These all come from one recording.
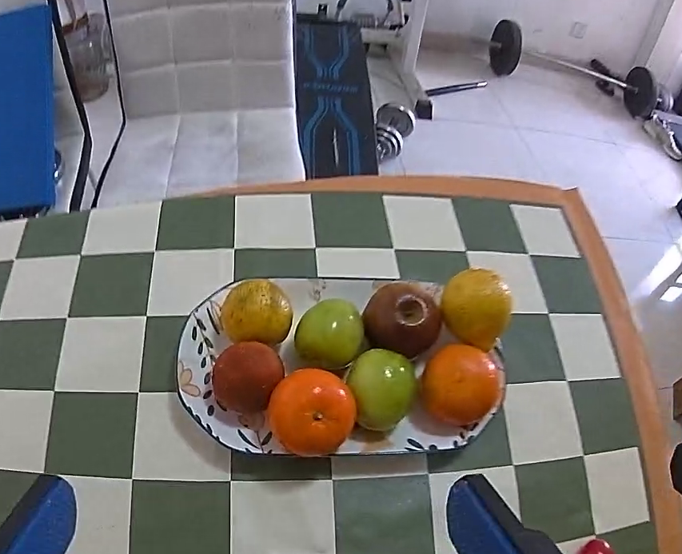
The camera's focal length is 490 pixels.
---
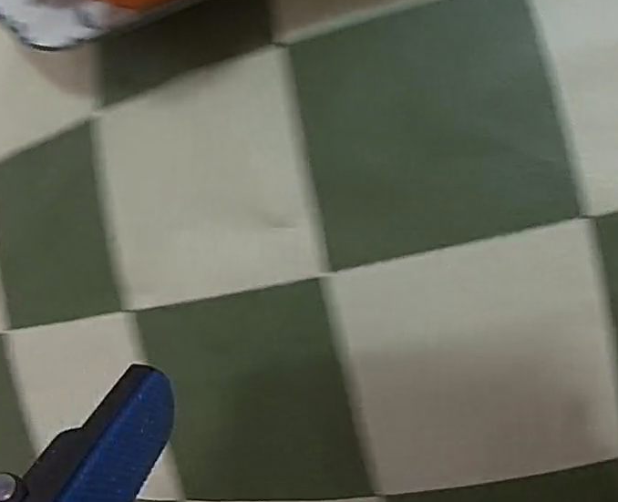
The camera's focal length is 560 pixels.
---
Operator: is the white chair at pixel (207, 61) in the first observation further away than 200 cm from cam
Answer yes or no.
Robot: no
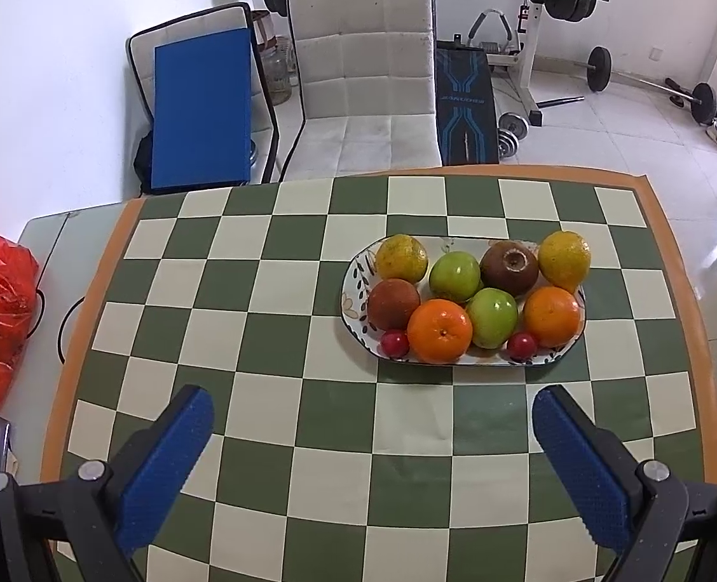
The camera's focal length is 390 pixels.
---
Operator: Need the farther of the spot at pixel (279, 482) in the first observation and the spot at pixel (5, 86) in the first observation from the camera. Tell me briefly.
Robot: I'd go with the spot at pixel (5, 86) in the first observation.
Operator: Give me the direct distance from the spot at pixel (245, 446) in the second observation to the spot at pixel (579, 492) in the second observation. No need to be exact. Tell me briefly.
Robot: About 12 cm apart.
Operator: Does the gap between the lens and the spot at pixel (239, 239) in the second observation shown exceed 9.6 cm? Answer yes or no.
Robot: yes
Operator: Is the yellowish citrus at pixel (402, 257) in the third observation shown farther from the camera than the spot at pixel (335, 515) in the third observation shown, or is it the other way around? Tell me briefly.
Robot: The yellowish citrus at pixel (402, 257) in the third observation shown is farther.
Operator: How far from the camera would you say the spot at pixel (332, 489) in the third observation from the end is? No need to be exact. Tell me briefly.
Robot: It's 36 cm away.
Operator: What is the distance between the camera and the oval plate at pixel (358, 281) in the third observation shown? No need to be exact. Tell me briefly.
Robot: 45 cm from the camera.
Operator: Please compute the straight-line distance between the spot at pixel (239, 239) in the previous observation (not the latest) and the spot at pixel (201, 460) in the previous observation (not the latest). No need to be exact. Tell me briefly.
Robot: Around 9 cm, point to point.
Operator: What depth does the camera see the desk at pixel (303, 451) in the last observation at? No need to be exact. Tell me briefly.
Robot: The desk at pixel (303, 451) in the last observation sits about 38 cm away.
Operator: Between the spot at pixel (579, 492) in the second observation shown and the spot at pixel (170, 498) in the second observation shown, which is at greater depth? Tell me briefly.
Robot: The spot at pixel (170, 498) in the second observation shown is the farther one.
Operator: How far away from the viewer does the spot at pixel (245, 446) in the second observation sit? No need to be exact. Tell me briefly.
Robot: About 19 cm from the camera.
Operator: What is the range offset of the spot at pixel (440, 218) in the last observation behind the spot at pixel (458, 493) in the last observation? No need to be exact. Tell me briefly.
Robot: That's about 17 cm.
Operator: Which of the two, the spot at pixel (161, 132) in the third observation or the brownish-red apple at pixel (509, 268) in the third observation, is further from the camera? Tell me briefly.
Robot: The spot at pixel (161, 132) in the third observation, it's more distant.
